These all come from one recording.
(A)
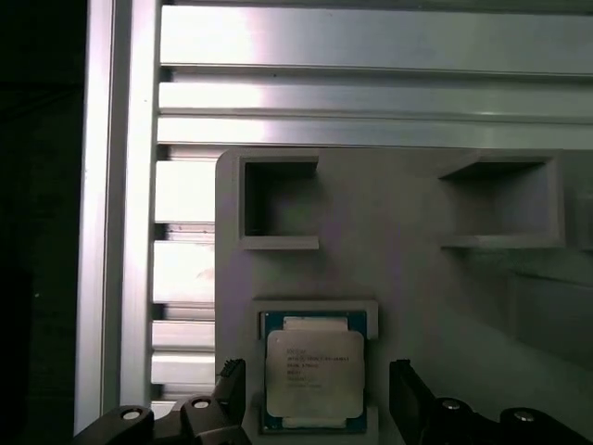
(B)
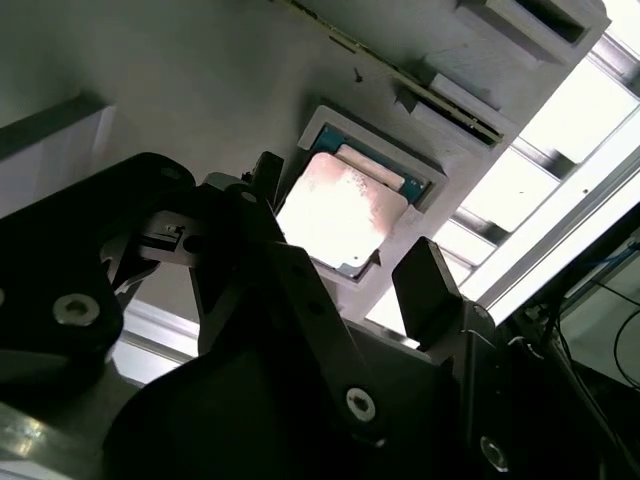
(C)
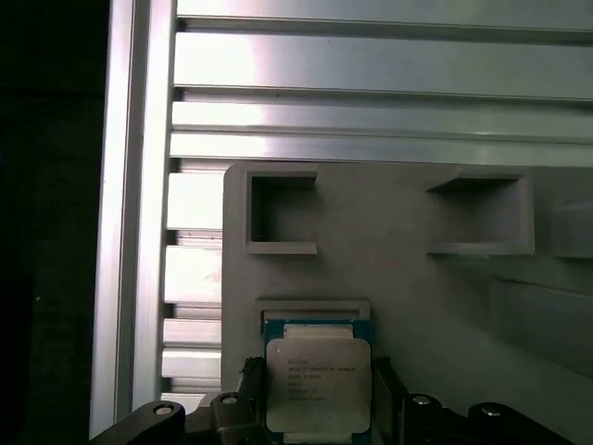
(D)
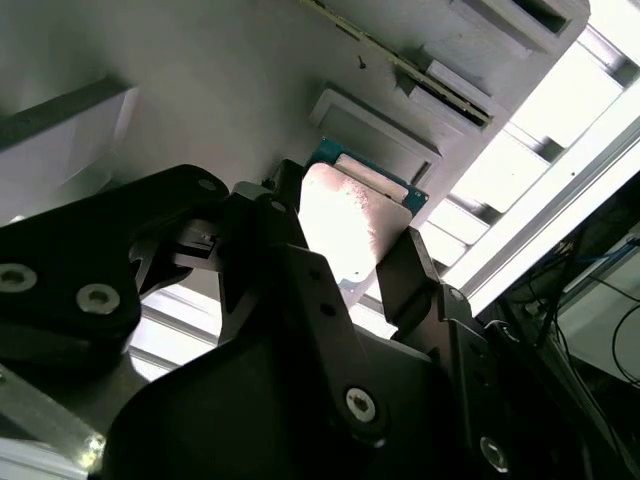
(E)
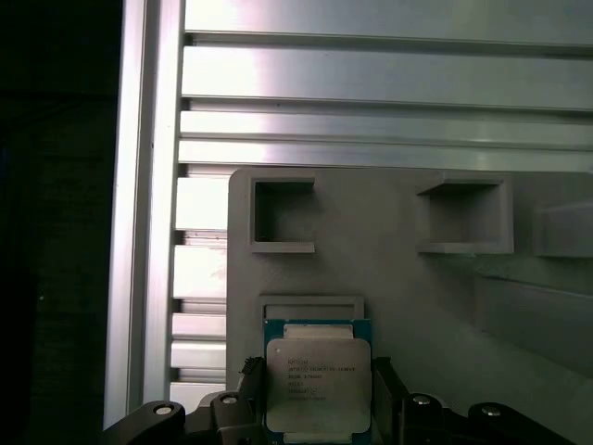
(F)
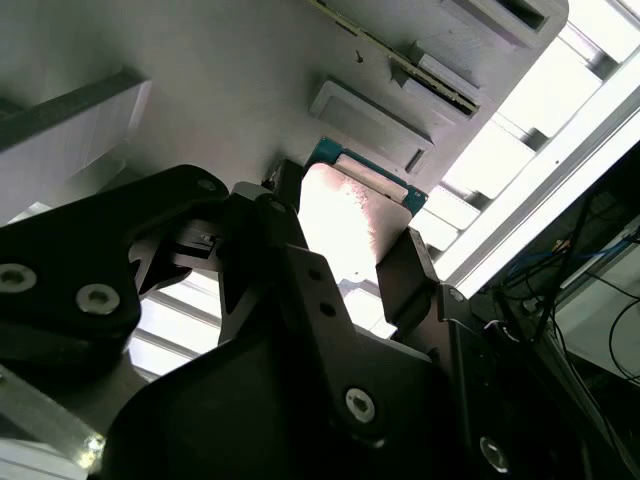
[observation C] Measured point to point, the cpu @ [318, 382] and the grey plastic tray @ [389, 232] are 0.09 meters apart.
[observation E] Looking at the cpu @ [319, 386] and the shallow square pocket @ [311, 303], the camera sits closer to the cpu.
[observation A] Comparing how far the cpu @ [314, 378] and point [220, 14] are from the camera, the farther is point [220, 14].
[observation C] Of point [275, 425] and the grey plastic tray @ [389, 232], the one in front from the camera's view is point [275, 425].
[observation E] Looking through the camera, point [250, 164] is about 0.22 meters away.
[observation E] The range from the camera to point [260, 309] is 0.19 meters.
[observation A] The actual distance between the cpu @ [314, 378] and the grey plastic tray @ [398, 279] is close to 0.06 meters.
